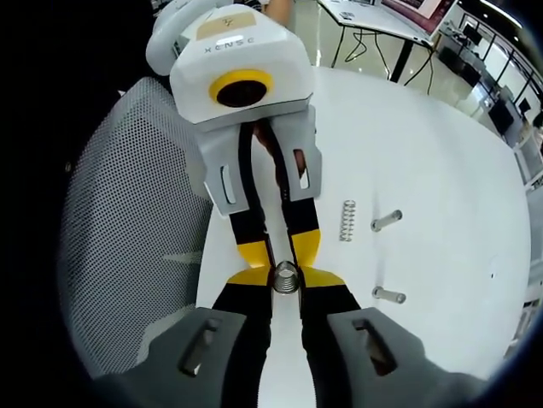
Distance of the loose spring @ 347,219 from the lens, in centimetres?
approx. 22.6 cm
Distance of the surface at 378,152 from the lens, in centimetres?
approx. 26.2 cm
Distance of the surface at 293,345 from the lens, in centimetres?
approx. 16.9 cm
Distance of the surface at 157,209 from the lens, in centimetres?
approx. 19.4 cm
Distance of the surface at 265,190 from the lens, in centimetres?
approx. 24.8 cm
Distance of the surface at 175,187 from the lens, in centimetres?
approx. 21.7 cm
